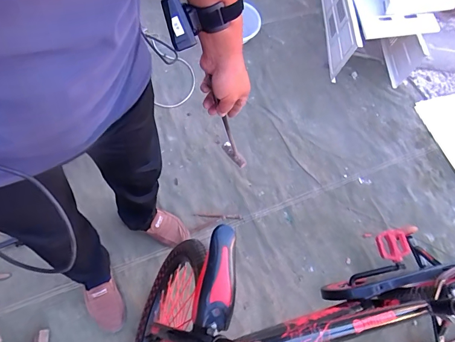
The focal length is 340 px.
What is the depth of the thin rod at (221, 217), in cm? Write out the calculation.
Edge pixels: (193, 215), (242, 217)
Physical span ≈ 18.4 cm
Span in the image = sqrt((242 - 193)^2 + (217 - 215)^2) = 49 px
Distance = focal length * physical span / span in the image = 340 * 18.4 / 49 = 127.7 cm
